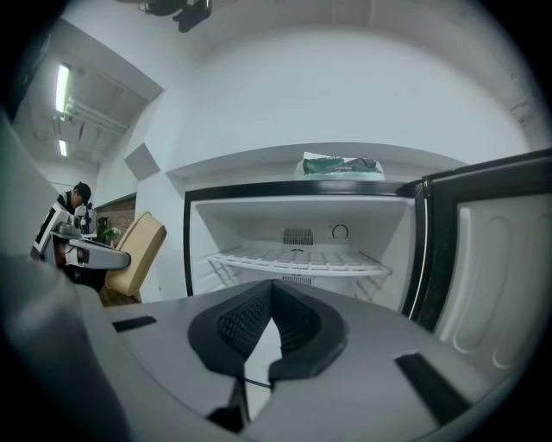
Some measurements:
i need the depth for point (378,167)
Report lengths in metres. ~0.210 m
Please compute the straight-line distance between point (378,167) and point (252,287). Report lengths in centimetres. ~29.5 cm
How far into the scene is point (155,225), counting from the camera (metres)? ~0.178 m
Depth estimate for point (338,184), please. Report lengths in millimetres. ~163 mm
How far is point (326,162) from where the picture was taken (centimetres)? ~24.4 cm
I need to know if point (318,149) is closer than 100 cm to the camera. yes
